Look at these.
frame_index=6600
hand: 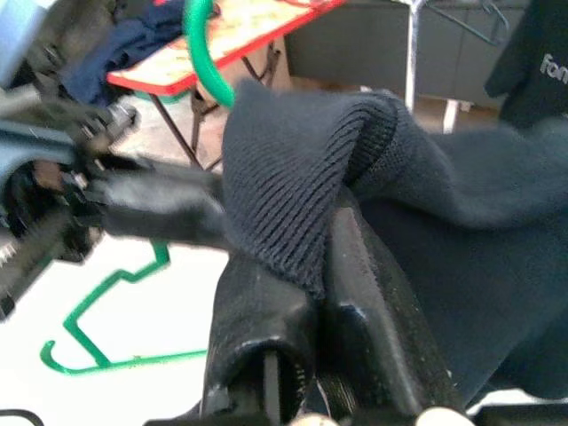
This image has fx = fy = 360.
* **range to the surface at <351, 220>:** 0.066 m
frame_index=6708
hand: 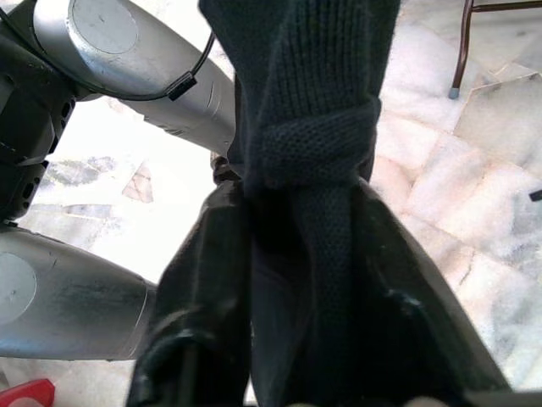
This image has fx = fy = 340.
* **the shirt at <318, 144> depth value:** 0.063 m
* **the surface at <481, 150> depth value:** 0.927 m
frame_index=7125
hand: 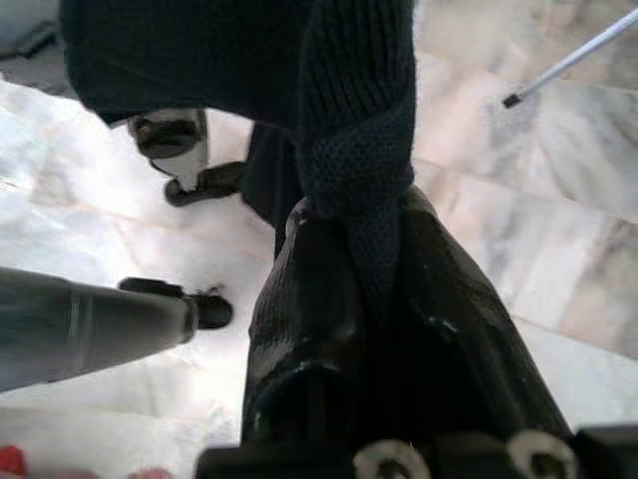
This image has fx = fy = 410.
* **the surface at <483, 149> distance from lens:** 0.927 m
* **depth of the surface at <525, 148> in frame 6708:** 0.919 m
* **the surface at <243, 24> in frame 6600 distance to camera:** 0.860 m
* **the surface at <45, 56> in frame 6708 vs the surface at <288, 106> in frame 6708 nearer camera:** The surface at <288, 106> in frame 6708
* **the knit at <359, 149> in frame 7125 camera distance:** 0.061 m
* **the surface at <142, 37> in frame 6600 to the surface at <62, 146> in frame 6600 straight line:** 0.723 m
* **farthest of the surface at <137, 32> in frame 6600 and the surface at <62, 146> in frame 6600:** The surface at <137, 32> in frame 6600
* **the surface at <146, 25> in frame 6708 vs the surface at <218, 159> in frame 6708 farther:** The surface at <218, 159> in frame 6708
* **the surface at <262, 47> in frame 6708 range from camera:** 0.065 m
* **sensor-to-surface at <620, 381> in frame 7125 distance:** 0.863 m
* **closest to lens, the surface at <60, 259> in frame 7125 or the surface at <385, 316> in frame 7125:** The surface at <385, 316> in frame 7125
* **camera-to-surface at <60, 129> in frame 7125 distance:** 0.813 m
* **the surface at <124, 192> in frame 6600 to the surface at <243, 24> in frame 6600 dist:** 0.848 m
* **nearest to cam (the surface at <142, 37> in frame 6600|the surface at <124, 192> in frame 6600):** The surface at <124, 192> in frame 6600
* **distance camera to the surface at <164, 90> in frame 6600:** 0.640 m
